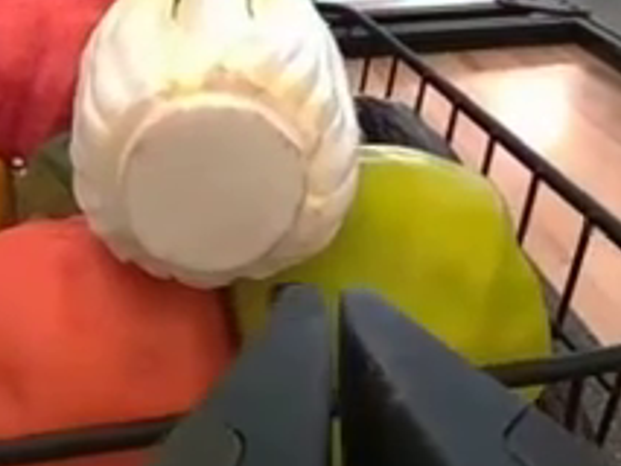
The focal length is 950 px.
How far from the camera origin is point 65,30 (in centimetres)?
26.8

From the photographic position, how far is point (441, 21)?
0.819 m

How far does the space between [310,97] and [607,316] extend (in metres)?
0.299

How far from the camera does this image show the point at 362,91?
68.9 cm

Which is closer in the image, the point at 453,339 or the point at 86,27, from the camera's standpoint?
the point at 453,339

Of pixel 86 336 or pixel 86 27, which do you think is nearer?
pixel 86 336

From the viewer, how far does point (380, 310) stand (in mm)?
100

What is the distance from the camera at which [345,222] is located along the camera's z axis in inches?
7.62

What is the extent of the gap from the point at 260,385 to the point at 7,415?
0.106 metres

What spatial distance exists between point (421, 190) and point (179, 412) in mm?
70

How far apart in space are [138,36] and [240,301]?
0.057 metres

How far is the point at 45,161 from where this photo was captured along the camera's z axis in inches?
8.89

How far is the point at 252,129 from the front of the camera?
0.520ft

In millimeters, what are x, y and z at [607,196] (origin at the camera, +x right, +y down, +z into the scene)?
(164, -21, 533)

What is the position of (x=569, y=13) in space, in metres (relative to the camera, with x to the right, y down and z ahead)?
(0.219, -0.187, 0.800)

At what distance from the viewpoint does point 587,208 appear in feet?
0.808

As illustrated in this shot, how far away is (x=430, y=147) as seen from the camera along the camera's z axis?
11.06 inches

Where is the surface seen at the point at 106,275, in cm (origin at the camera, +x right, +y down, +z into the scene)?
(-4.0, 0.8, 18.2)

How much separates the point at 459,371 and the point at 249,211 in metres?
0.086

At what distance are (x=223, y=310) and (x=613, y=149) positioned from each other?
0.452 meters
